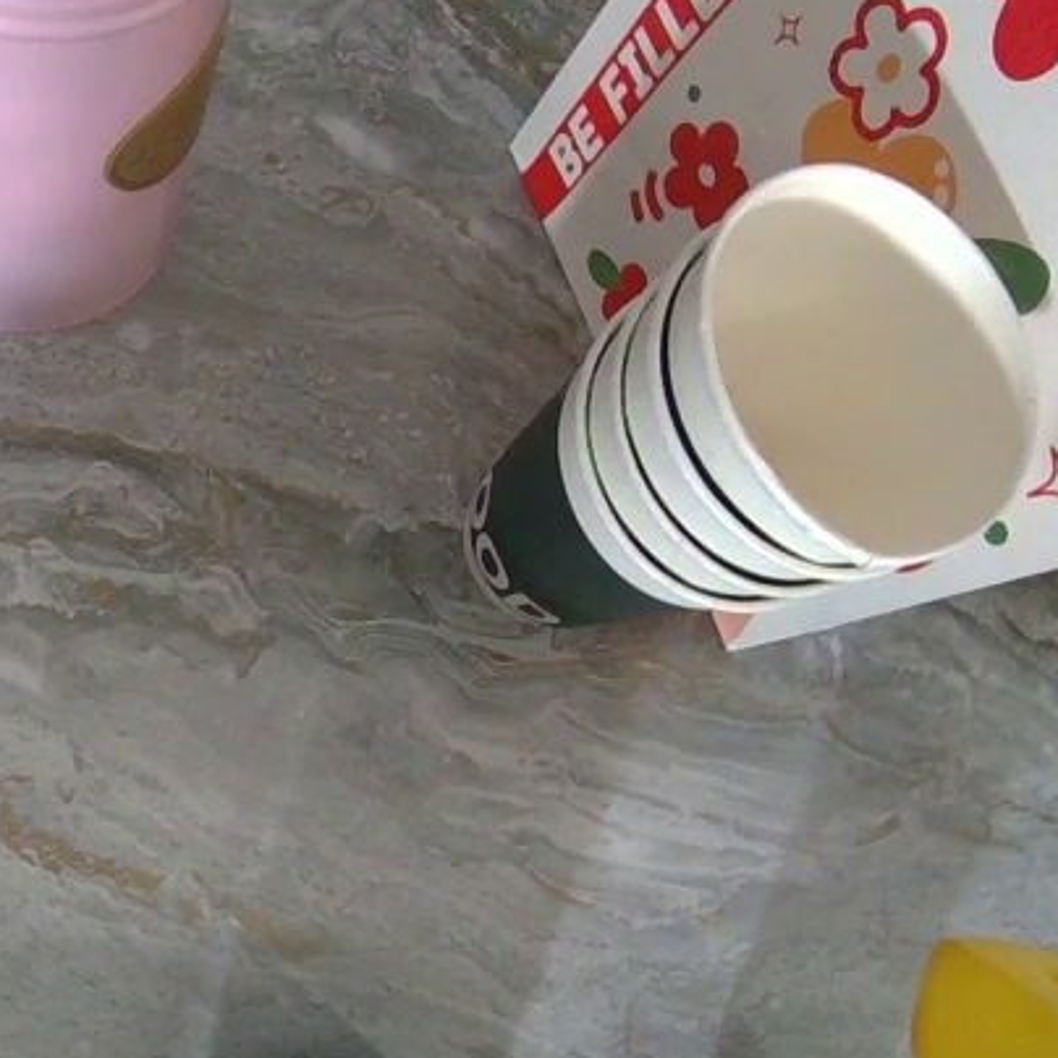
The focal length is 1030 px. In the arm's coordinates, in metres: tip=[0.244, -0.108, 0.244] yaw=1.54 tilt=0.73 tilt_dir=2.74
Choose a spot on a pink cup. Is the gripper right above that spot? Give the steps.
Pink cup: pixel (14, 145)
Spot straight below the gripper: (155, 896)
Offset right in the image ≈ -0.050 m
Offset up in the image ≈ 0.171 m
Image right, in the arm's axes = (cos(yaw), sin(yaw)) = (cos(1.54), sin(1.54)) = (0.031, 1.000)
Image up, in the arm's axes = (-sin(yaw), cos(yaw)) = (-1.000, 0.031)
Move = offset right × image right + offset up × image up = -0.050 × (0.031, 1.000) + 0.171 × (-1.000, 0.031) = (-0.173, -0.045) m
New position = tip + move = (0.244, -0.108) + (-0.173, -0.045) = (0.071, -0.153) m
Length of the move = √((-0.173)² + (-0.045)²) = 0.179 m
Lined up (within 0.02 m)? 0.179 ≥ 0.02, so no
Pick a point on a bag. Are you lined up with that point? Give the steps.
Bag: pixel (996, 119)
Spot straight below the gripper: (155, 896)
Offset right in the image ≈ 0.168 m
Offset up in the image ≈ 0.179 m
Image right, in the arm's axes = (cos(yaw), sin(yaw)) = (cos(1.54), sin(1.54)) = (0.031, 1.000)
Image up, in the arm's axes = (-sin(yaw), cos(yaw)) = (-1.000, 0.031)
Move = offset right × image right + offset up × image up = 0.168 × (0.031, 1.000) + 0.179 × (-1.000, 0.031) = (-0.174, 0.174) m
New position = tip + move = (0.244, -0.108) + (-0.174, 0.174) = (0.070, 0.066) m
Length of the move = √((-0.174)² + 0.174²) = 0.246 m
Lined up (within 0.02 m)? 0.246 ≥ 0.02, so no
